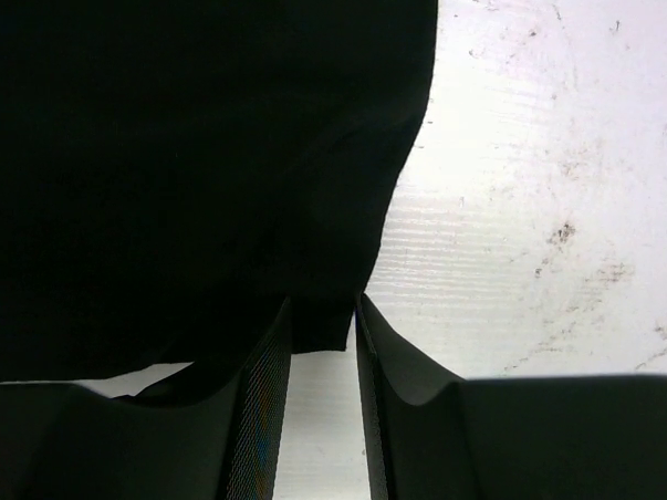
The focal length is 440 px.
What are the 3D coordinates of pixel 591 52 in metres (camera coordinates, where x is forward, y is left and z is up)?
(0.161, -0.097, 0.074)

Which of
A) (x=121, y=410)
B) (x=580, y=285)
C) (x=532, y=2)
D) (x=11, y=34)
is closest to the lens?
(x=121, y=410)

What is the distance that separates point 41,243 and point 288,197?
77 mm

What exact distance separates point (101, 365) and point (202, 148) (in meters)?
0.079

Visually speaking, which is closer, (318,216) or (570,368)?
(318,216)

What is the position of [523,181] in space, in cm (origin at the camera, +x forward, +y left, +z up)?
(16.5, -7.3, 2.6)

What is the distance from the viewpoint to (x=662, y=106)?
0.561 feet

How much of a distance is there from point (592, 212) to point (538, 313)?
1.81 inches

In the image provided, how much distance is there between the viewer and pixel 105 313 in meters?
0.140

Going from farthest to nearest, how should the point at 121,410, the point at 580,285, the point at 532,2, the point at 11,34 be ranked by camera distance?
the point at 580,285, the point at 532,2, the point at 11,34, the point at 121,410

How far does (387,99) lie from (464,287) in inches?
2.98

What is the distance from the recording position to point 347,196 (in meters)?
0.147

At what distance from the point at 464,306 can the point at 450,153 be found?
5.9 centimetres

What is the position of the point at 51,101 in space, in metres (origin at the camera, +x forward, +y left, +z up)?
(0.127, 0.083, 0.044)

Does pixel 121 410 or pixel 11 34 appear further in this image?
pixel 11 34

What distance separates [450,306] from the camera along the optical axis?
0.550 feet

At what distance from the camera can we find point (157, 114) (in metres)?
0.133

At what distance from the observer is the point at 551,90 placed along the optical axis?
16.1 centimetres

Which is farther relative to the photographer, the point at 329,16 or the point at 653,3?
the point at 653,3

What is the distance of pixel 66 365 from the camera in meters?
0.140

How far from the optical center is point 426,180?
0.157m

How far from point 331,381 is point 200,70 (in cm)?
11.6

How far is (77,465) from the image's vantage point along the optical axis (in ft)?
0.116
